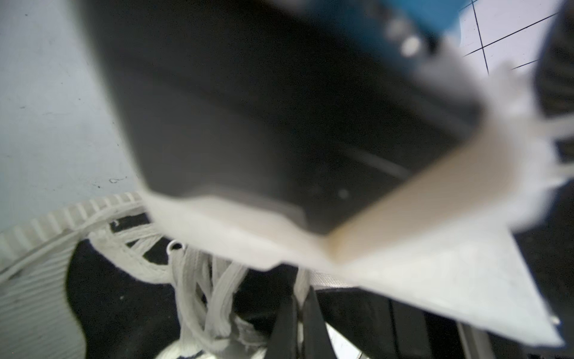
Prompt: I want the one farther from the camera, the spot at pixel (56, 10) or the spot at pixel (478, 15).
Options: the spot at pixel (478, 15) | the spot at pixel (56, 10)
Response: the spot at pixel (478, 15)

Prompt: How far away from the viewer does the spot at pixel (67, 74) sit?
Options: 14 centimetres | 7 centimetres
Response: 14 centimetres

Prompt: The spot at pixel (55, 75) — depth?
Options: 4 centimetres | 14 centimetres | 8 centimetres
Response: 14 centimetres

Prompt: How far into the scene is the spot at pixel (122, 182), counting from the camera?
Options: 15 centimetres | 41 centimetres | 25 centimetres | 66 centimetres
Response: 15 centimetres

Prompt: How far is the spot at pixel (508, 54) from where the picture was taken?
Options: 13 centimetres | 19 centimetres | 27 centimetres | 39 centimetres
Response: 39 centimetres

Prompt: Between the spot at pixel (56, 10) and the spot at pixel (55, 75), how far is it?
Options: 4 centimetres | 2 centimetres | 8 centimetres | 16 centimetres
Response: 4 centimetres

